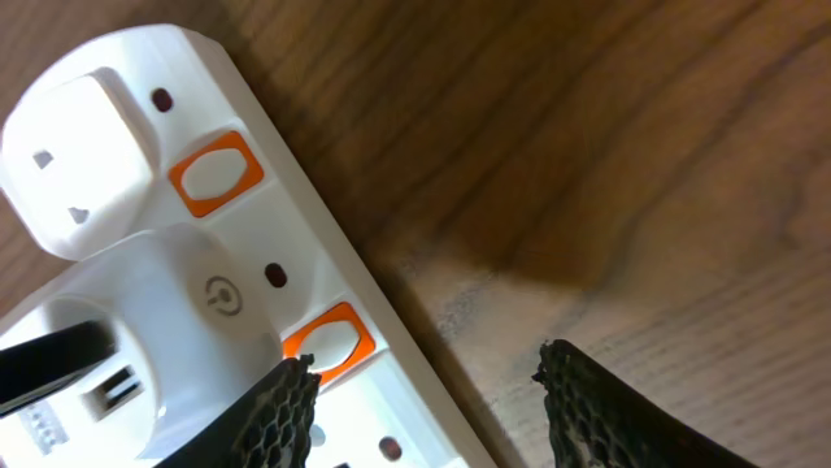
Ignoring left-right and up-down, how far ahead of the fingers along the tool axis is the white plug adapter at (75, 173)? Still 3.5 cm.
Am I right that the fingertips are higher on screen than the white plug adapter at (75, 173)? No.
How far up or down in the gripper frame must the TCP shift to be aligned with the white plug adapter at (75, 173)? Approximately 3.9 cm up.
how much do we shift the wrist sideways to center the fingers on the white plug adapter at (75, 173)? That's 8.9 cm to the left.
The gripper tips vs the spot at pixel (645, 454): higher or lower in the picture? The gripper tips are higher in the picture.
